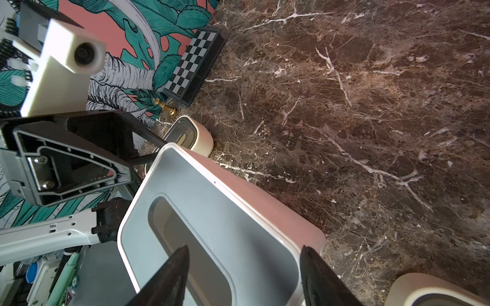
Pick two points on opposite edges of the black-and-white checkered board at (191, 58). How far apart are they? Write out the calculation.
Actual span ≈ 22.2 cm
Opposite edges: (172, 91), (207, 31)
Apparent span = √((207 - 172)² + (91 - 31)²) = 69 px
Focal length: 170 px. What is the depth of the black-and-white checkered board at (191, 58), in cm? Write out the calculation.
Depth = focal length · actual span / apparent span = 170 · 22.2 / 69 = 54.7 cm
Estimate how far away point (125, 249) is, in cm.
17.9
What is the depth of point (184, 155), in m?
0.170
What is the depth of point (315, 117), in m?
0.362
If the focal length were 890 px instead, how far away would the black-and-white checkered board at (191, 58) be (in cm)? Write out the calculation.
Depth = focal length · actual span / apparent span = 890 · 22.2 / 69 = 286.3 cm
